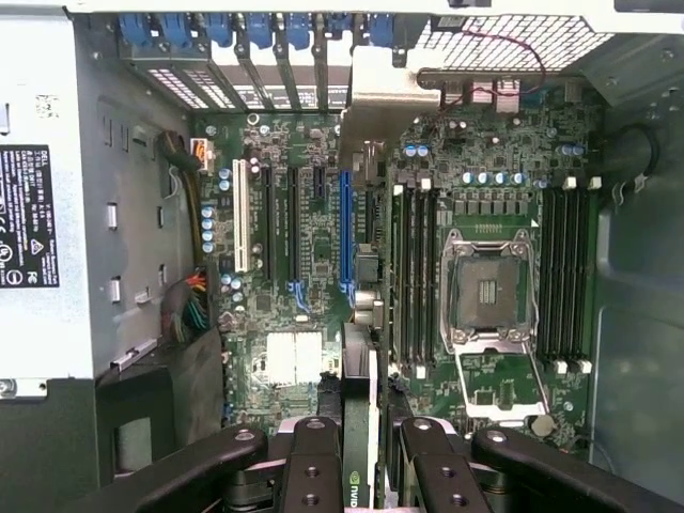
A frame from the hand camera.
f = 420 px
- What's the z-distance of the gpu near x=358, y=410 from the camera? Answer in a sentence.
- The range from the camera to the gpu near x=358, y=410 is 5.0 in.
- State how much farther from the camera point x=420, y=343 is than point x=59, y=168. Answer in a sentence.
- The range offset of point x=420, y=343 beyond point x=59, y=168 is 6.2 in.
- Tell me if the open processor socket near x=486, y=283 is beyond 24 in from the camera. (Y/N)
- N
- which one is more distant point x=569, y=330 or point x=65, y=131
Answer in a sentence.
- Comparing how far point x=569, y=330 and point x=65, y=131 are from the camera, the farther is point x=569, y=330.
